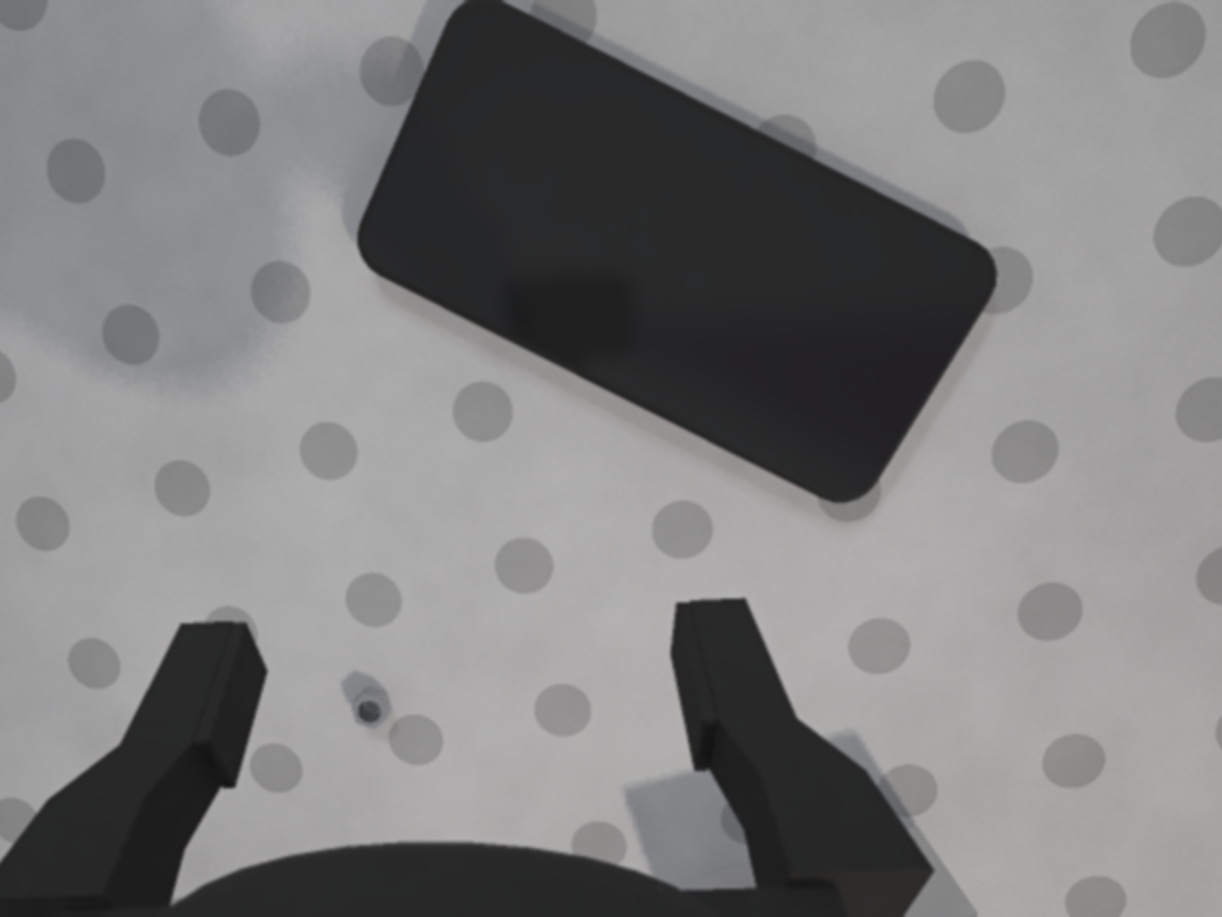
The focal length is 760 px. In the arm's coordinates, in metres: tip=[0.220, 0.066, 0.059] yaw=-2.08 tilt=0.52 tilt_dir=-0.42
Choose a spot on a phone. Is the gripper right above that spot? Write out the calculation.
Phone: pixel (671, 253)
Where the gripper would land: (497, 532)
Offset right in the image ≈ 0.047 m
Offset up in the image ≈ 0.071 m
Image right, in the arm's axes = (cos(yaw), sin(yaw)) = (cos(-2.08), sin(-2.08)) = (-0.487, -0.873)
Image up, in the arm's axes = (-sin(yaw), cos(yaw)) = (0.873, -0.487)
Move = offset right × image right + offset up × image up = 0.047 × (-0.487, -0.873) + 0.071 × (0.873, -0.487) = (0.039, -0.076) m
Target = tip + move = (0.220, 0.066) + (0.039, -0.076) = (0.259, -0.010) m
Distance to move = √(0.039² + (-0.076)²) = 0.085 m
Lined up (within 0.02 m)? 0.085 ≥ 0.02, so no
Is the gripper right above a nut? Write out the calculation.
Nut: pixel (365, 715)
Where the gripper would land: (497, 532)
Offset right in the image ≈ -0.041 m
Offset up in the image ≈ -0.052 m
Image right, in the arm's axes = (cos(yaw), sin(yaw)) = (cos(-2.08), sin(-2.08)) = (-0.487, -0.873)
Image up, in the arm's axes = (-sin(yaw), cos(yaw)) = (0.873, -0.487)
Move = offset right × image right + offset up × image up = -0.041 × (-0.487, -0.873) + (-0.052) × (0.873, -0.487) = (-0.025, 0.061) m
Target = tip + move = (0.220, 0.066) + (-0.025, 0.061) = (0.195, 0.127) m
Distance to move = √((-0.025)² + 0.061²) = 0.066 m
Lined up (within 0.02 m)? 0.066 ≥ 0.02, so no
